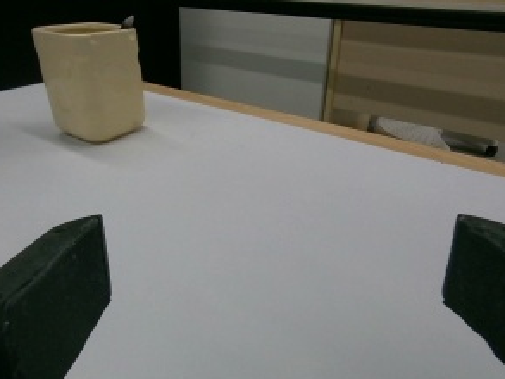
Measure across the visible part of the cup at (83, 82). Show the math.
Actual size ~ 9.8 cm
Opposite edges: (45, 87), (139, 75)
Apparent size = sqrt((139 - 45)**2 + (87 - 75)**2) = 95 px
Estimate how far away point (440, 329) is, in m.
0.198
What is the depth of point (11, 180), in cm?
33.4
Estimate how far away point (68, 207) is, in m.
0.297
